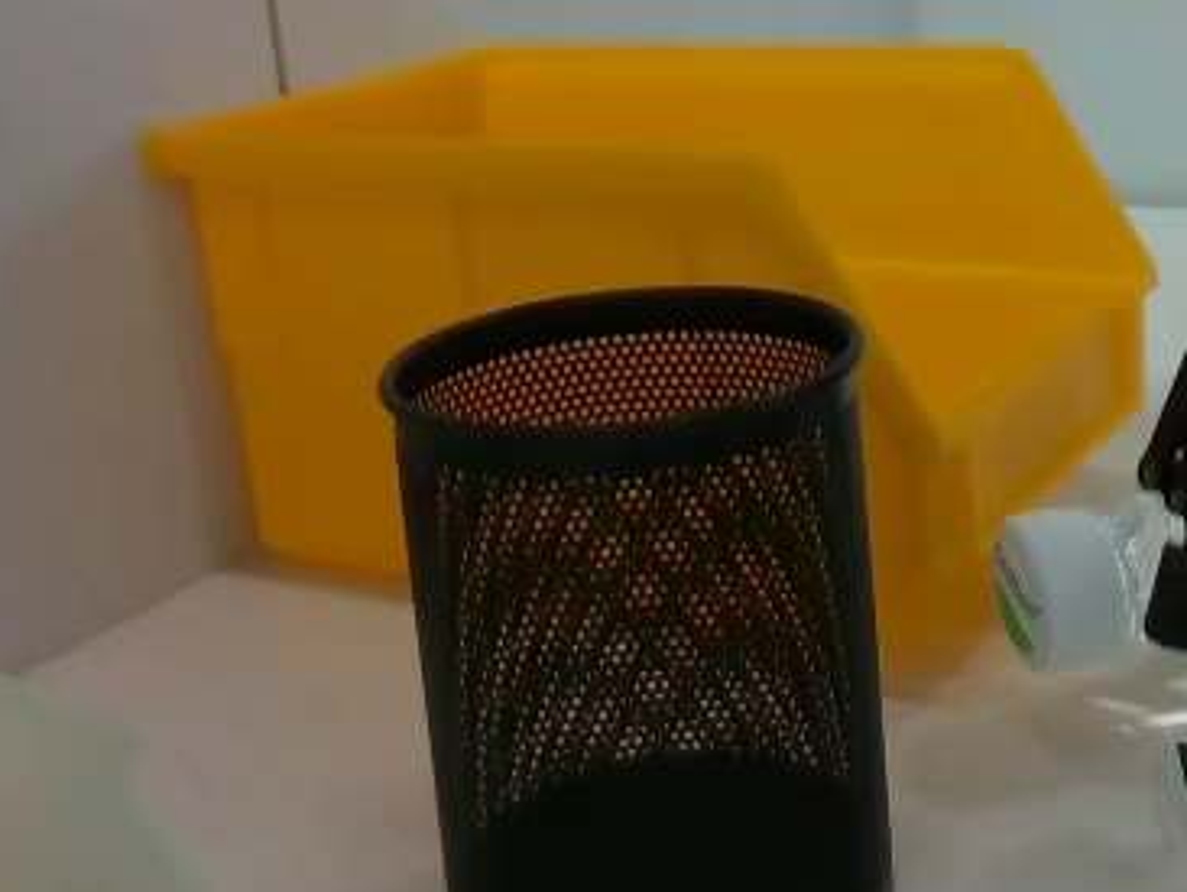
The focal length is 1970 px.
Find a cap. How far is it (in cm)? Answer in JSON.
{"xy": [1062, 578], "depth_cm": 37.9}
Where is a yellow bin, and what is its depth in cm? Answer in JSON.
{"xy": [909, 186], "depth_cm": 52.2}
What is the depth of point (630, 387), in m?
0.366
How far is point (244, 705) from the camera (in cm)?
44.3
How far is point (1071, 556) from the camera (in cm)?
38.2
